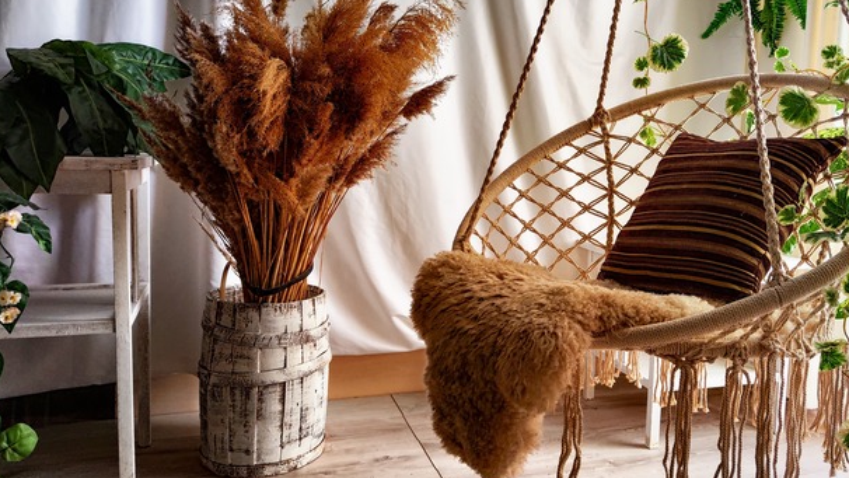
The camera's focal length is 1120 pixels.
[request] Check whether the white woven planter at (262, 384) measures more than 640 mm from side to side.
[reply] No.
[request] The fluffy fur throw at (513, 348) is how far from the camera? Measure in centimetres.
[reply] 174.4 cm.
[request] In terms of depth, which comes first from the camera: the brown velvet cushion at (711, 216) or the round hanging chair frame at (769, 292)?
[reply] The round hanging chair frame.
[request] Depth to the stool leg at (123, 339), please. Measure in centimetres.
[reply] 219.6 cm.
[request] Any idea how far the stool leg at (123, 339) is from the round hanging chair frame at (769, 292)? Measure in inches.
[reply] 49.7 in.
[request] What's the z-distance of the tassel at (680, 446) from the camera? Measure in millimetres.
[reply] 1787 mm.
